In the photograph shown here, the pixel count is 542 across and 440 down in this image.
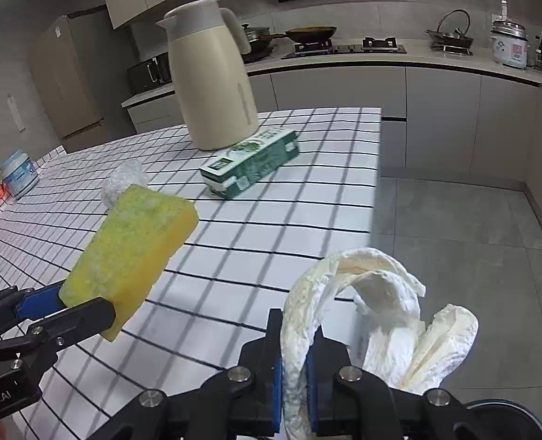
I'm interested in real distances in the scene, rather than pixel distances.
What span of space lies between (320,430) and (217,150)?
18.18 inches

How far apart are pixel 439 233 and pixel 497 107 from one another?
0.825 metres

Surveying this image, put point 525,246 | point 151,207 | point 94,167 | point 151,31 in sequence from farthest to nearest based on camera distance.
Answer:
point 151,31, point 525,246, point 94,167, point 151,207

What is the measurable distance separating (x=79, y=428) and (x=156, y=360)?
106 millimetres

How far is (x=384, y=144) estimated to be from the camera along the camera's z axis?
1614mm

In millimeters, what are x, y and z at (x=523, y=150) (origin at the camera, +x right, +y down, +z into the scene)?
(1506, -472, 1194)

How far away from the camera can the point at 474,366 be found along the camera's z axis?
2.524ft

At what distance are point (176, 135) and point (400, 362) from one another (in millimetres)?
636

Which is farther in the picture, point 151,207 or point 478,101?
point 478,101

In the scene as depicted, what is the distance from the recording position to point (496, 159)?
1.331 meters

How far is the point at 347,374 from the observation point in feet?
0.242

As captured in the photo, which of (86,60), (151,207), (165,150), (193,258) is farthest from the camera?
(86,60)

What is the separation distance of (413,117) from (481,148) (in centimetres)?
47.0

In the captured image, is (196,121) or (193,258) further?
(196,121)

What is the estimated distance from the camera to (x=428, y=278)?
1131mm

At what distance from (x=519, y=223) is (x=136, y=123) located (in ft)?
9.381

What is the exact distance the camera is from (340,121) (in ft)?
1.525

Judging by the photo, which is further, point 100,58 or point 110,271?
point 100,58

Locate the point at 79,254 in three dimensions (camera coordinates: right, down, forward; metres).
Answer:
(-0.281, 0.044, 0.348)

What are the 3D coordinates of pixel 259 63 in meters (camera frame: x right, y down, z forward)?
(-0.086, -0.985, 1.604)

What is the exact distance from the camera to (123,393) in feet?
0.585

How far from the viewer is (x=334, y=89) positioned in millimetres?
1487

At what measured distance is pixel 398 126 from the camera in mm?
1496
